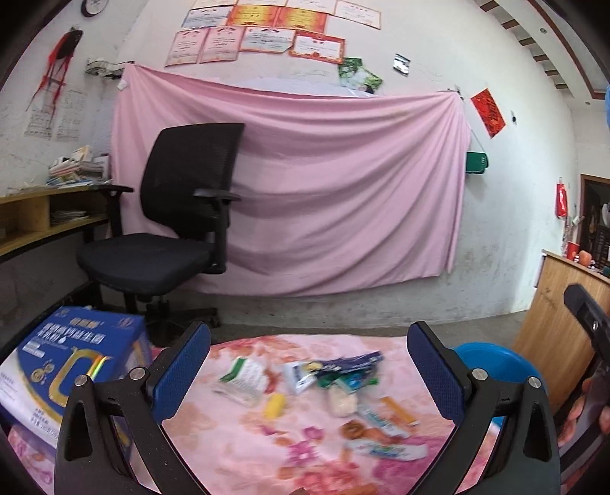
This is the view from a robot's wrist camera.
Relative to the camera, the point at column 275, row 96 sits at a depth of 0.86 metres.
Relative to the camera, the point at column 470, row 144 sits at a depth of 1.05 metres.
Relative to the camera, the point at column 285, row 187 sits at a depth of 0.99 metres.
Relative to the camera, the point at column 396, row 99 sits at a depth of 0.95 metres.
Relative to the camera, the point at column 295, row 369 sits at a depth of 0.26 metres.
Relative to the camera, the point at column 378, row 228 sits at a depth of 1.09 metres.
